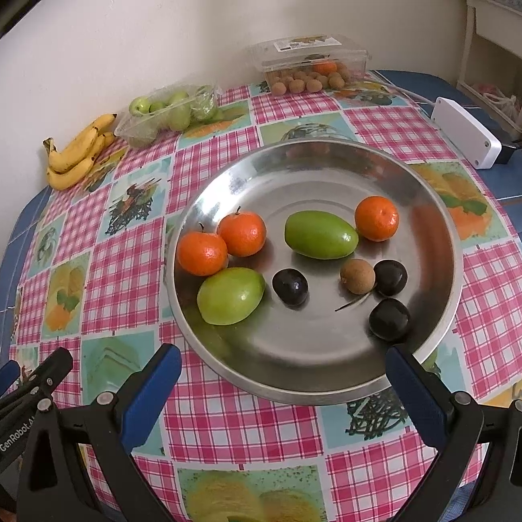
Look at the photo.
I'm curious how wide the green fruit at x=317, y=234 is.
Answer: approx. 3.6 centimeters
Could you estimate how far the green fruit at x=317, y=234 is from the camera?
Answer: approx. 17.7 centimeters
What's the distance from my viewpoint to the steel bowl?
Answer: approx. 17.1 centimeters
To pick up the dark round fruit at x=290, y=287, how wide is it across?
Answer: approx. 2.3 centimeters
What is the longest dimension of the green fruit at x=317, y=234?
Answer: approx. 5.6 centimeters
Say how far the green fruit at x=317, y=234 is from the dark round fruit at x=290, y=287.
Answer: approx. 4.3 centimeters
